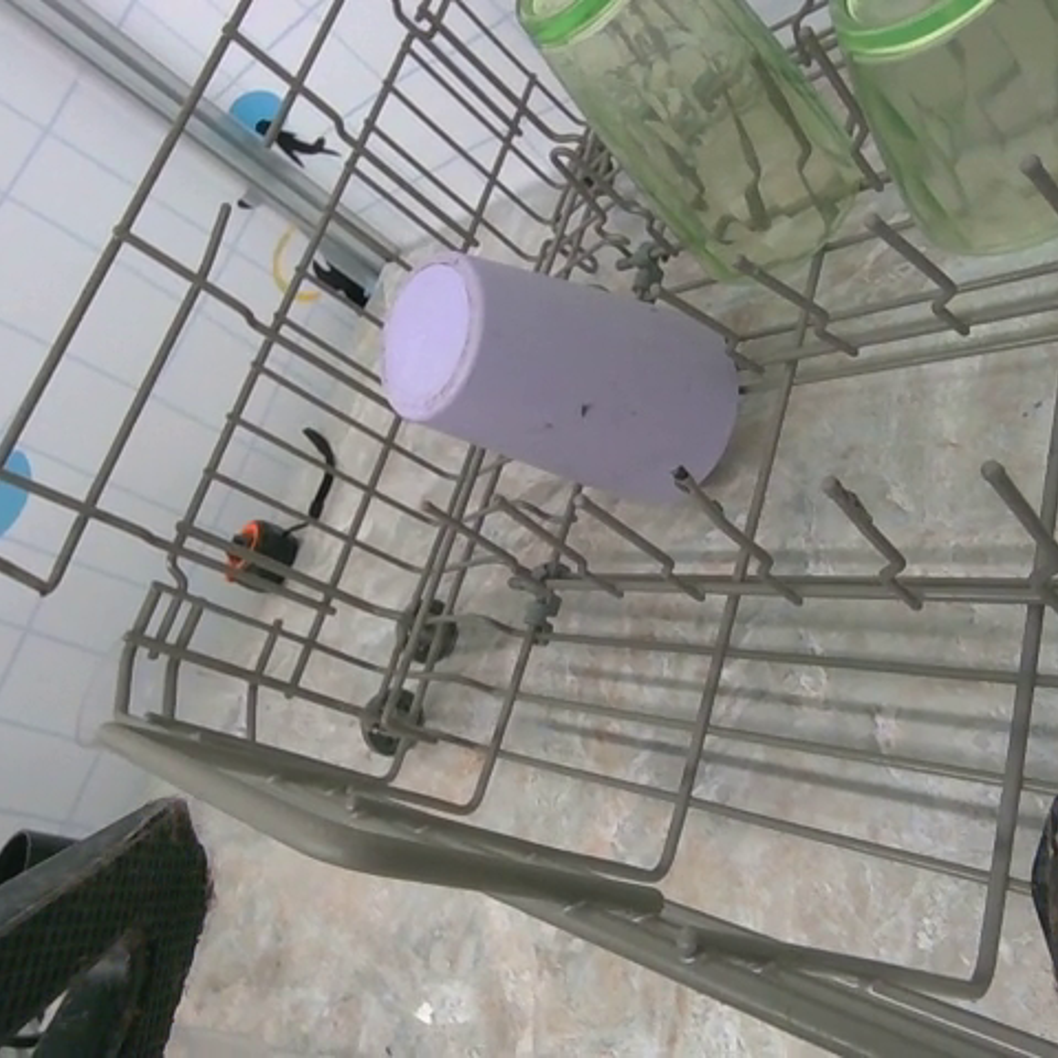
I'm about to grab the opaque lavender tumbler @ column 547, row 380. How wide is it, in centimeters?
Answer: roughly 6.8 centimeters
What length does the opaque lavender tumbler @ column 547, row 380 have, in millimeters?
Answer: Best guess, 145 millimeters.
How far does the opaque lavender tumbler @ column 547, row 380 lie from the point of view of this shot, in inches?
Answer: Depth: 11.8 inches.
